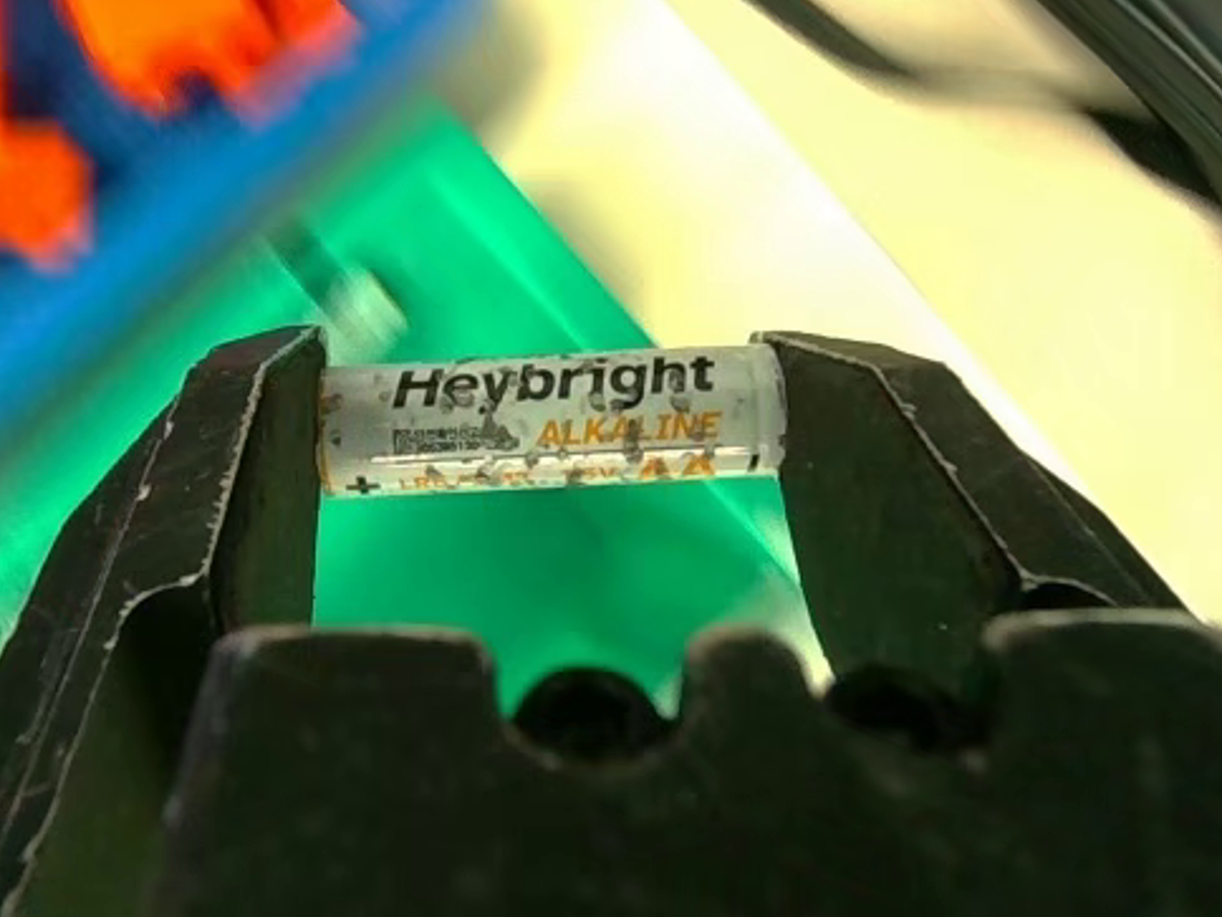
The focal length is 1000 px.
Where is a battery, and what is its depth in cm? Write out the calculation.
Pixel: (660, 413)
Edges: (322, 433), (783, 409)
Size in the image = sqrt((783 - 322)^2 + (433 - 409)^2) = 462 px
Real size: about 4.7 cm
Depth = focal length * real size / size in the image = 1000 * 4.7 / 462 = 10.2 cm
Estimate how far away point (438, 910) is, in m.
0.05
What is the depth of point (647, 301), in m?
0.23
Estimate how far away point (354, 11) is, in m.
0.19
